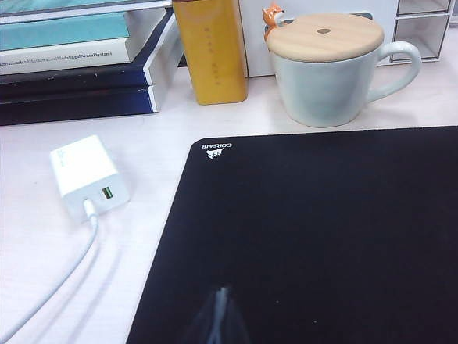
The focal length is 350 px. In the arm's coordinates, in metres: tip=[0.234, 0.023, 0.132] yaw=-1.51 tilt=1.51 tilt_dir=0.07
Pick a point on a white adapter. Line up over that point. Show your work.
White adapter: at (87, 175)
Where the gripper would land: below the image
Gap right in the image ~ -0.134 m
Gap up in the image ~ 0.157 m
Image right, in the arm's axes = (cos(yaw), sin(yaw)) = (cos(-1.51), sin(-1.51)) = (0.061, -0.998)
Image up, in the arm's axes = (-sin(yaw), cos(yaw)) = (0.998, 0.061)
Move = gap right * image right + gap up * image up = -0.134 * (0.061, -0.998) + 0.157 * (0.998, 0.061) = (0.149, 0.143) m
Target = tip + move = (0.234, 0.023) + (0.149, 0.143) = (0.383, 0.166) m
Length of the move = sqrt(0.149**2 + 0.143**2) = 0.207 m
Lined up to begin with (within 0.02 m)? 0.207 >= 0.02, so no
